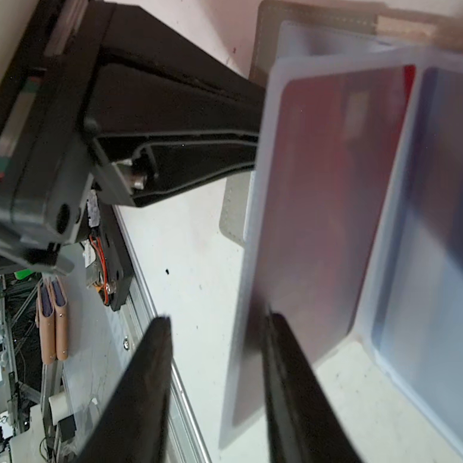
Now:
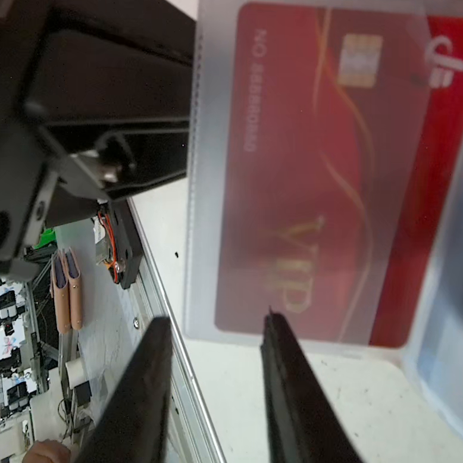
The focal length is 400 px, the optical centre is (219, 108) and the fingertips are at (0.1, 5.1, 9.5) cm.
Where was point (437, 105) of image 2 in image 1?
[376, 126]
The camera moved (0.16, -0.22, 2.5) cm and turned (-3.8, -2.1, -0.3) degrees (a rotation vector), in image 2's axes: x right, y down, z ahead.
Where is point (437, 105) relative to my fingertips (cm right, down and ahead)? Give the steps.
Same point in image 1: (376, 126)
Lens distortion: small
Corrected for the turn = (376, 126) rotated by (3.8, 2.1, 0.3) degrees = (393, 100)
Parallax in x = 393 - 437 = -44 px
Pixels from centre = 393 - 219 = 174 px
Depth = (focal length * move right - pixels from centre * move ahead) / parallax = (400 * 0.16 - 174 * 2.5) / (-44) = (64 - 435) / (-44) = -371 / (-44) = 8.4 cm
Right of the camera = (x - centre x) * depth / focal length = (437 - 219) * 8.4 / 400 = 4.6 cm
Down from the camera = (y - centre y) * depth / focal length = (105 - 108) * 8.4 / 400 = -0.1 cm
Offset = (right, down, depth) - fingertips = (4.6, -0.1, 8.4) - (0.1, 5.1, 9.5) = (4.5, -5.2, -1.1) cm
Between the fingers? no
